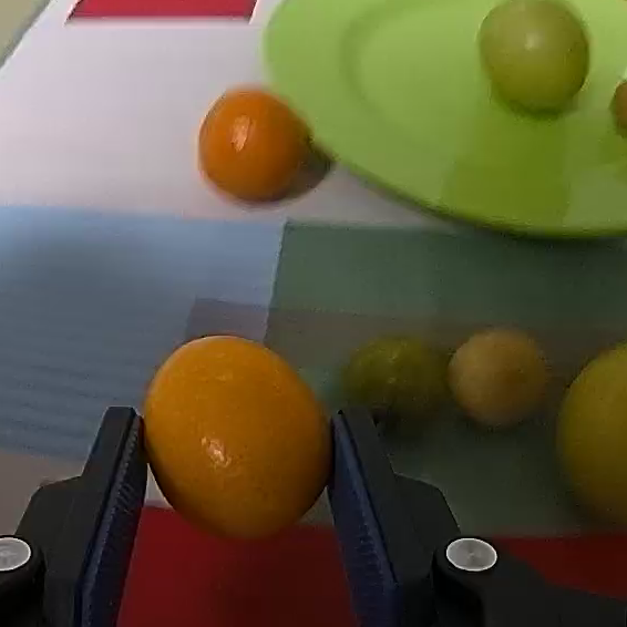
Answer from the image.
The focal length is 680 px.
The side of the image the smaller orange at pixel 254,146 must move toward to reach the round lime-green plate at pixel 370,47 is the right.
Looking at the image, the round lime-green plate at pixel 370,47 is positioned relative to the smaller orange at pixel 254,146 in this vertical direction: up.
